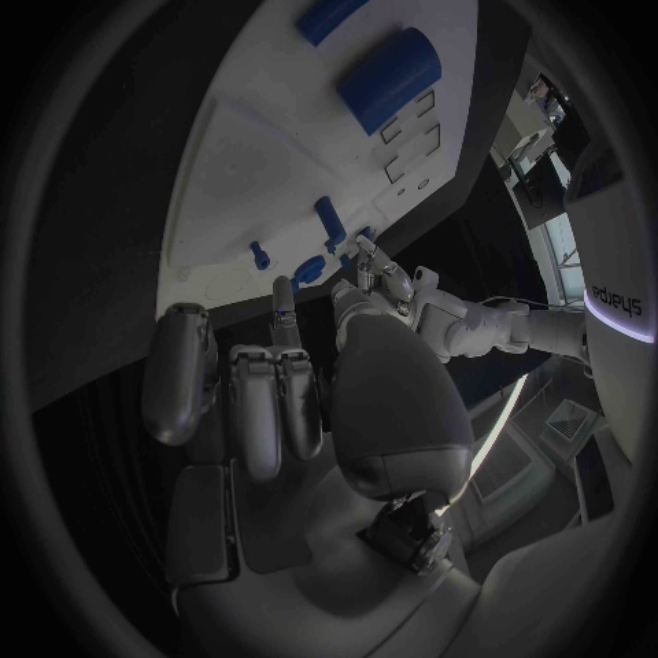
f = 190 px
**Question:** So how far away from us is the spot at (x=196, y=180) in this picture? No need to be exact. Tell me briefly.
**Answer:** Maybe 0.08 m.

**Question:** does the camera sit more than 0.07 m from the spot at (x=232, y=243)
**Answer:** yes

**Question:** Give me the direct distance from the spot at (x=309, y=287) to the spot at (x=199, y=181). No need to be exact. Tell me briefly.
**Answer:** approx 0.39 m

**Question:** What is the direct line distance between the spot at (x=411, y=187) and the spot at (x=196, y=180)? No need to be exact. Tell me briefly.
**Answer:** Around 0.28 m.

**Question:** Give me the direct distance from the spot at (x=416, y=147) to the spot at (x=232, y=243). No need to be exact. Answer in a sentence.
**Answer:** That's roughly 0.19 m.

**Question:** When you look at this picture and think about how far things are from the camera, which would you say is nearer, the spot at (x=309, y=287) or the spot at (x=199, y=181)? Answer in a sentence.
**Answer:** The closer one is the spot at (x=199, y=181).

